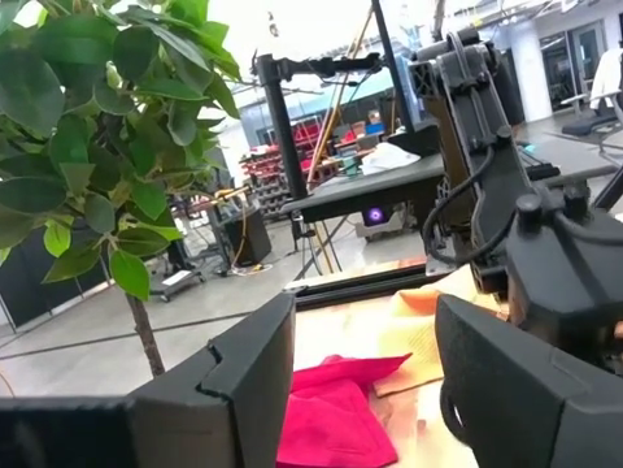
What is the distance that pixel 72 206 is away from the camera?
0.242 meters

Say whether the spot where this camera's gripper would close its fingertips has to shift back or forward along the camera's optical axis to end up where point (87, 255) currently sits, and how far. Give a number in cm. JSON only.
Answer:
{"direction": "forward", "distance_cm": 14.1}

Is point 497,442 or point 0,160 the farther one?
point 0,160

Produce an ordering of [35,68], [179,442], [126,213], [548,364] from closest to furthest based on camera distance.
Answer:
1. [179,442]
2. [548,364]
3. [35,68]
4. [126,213]

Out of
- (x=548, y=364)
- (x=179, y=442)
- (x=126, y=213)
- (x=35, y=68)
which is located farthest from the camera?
(x=126, y=213)

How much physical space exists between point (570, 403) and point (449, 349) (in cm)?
3.9

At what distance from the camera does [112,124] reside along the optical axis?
23.1 cm

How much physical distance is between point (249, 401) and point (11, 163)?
22.3cm

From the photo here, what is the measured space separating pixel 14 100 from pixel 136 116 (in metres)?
0.056

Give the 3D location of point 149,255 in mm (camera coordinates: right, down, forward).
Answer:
(-98, 13, 258)

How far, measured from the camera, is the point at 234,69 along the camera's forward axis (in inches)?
9.98

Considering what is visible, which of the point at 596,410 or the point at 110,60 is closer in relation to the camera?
the point at 596,410

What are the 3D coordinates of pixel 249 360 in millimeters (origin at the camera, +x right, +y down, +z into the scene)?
(-10, 21, 69)

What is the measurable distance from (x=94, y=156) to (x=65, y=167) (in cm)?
1.7

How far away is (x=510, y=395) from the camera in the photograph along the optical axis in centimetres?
6.9

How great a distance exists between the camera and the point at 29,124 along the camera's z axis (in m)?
0.192

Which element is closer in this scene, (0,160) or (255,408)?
(255,408)

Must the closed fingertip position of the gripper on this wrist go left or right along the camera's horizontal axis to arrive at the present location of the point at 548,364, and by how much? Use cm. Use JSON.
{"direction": "right", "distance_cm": 2.4}

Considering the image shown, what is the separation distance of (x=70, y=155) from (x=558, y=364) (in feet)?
0.747

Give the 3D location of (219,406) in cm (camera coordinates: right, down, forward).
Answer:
(-1.2, 2.3, 5.6)

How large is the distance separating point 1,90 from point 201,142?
92mm

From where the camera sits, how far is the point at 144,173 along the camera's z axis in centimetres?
24.4

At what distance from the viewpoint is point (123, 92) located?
0.218m

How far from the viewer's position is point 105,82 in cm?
21.5

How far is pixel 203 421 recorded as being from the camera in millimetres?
49

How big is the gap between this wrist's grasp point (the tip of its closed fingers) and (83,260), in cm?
20.3

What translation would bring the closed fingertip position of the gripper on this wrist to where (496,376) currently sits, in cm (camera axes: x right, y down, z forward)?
(1.9, 0.5, -3.5)
